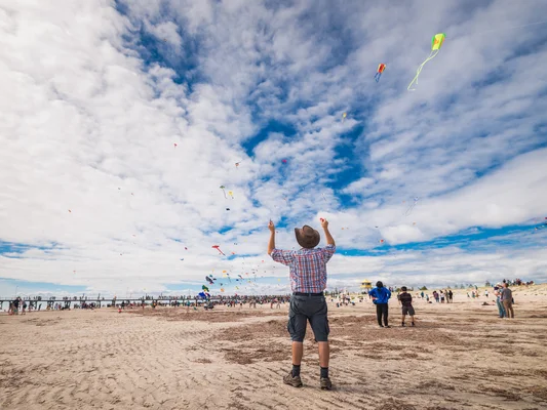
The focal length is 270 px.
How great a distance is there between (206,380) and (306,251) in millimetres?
2804

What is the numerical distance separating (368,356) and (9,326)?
24622mm

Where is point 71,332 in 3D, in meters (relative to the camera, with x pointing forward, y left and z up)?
(13.40, 10.37, -6.62)

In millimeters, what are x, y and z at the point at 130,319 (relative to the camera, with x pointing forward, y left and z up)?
(22447, 12144, -9843)

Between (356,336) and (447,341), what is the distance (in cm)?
259

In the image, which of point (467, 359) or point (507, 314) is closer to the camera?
point (467, 359)

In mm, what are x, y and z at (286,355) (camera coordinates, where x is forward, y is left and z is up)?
(6428, -297, -3596)

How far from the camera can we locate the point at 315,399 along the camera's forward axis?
3587 millimetres

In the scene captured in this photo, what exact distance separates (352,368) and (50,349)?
9584 millimetres

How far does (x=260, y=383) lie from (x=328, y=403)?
127 cm

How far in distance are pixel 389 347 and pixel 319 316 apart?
4.60 metres

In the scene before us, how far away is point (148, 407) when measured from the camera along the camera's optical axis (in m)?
3.52

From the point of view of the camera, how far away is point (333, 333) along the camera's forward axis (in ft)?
33.2

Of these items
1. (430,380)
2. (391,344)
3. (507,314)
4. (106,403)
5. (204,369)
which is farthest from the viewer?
(507,314)

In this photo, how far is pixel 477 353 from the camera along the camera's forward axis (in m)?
6.57

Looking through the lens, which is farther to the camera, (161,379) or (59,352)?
(59,352)

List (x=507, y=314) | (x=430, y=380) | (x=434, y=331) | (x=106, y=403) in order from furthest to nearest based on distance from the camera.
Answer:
(x=507, y=314), (x=434, y=331), (x=430, y=380), (x=106, y=403)

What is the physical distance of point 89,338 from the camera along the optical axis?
1086 cm

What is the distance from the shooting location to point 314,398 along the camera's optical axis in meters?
3.62

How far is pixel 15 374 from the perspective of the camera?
5350 mm

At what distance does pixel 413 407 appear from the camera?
334 cm

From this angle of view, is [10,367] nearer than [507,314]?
Yes

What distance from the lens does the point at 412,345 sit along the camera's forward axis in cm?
744
